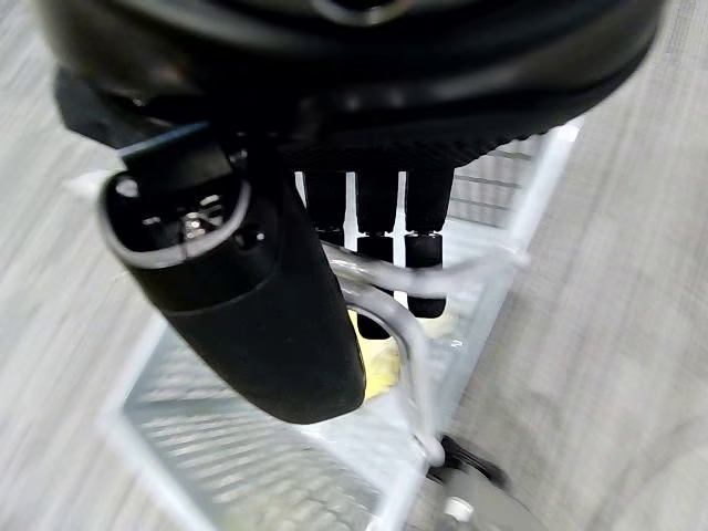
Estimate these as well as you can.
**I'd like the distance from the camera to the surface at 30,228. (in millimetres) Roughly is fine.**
1064 millimetres

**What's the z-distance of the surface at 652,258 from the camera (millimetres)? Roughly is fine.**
554 millimetres

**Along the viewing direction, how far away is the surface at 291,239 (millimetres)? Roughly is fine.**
61 millimetres

